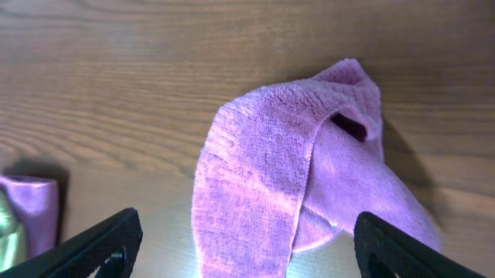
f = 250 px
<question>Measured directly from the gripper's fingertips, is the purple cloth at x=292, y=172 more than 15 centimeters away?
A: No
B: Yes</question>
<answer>A</answer>
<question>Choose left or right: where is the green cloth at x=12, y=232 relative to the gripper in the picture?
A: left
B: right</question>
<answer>A</answer>
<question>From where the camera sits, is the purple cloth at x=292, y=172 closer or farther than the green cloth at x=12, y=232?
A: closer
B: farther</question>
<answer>A</answer>
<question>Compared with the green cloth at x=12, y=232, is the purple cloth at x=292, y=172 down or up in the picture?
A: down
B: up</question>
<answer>B</answer>
